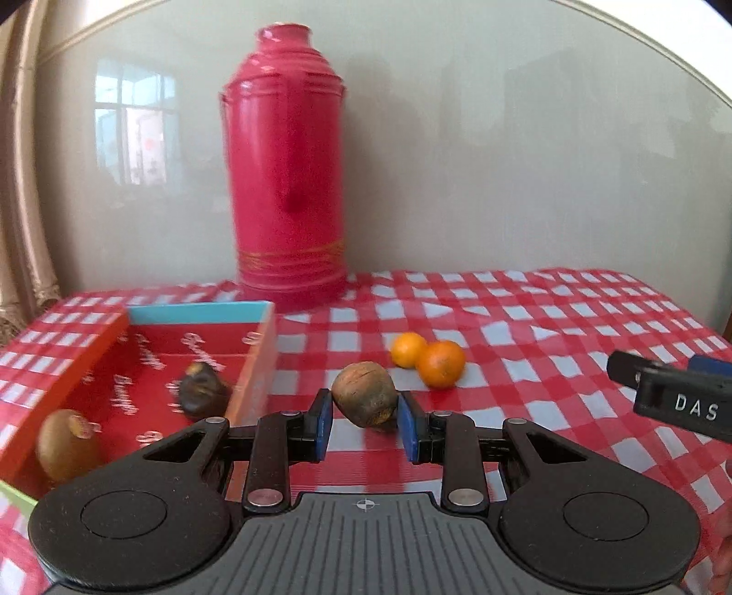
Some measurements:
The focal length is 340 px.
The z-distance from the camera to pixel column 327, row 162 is 0.36 meters.
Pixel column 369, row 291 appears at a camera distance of 0.46 meters.
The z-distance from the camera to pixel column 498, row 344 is 0.34 meters.
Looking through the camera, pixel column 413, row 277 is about 0.51 meters away.
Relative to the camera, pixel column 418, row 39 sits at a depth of 0.39 meters.
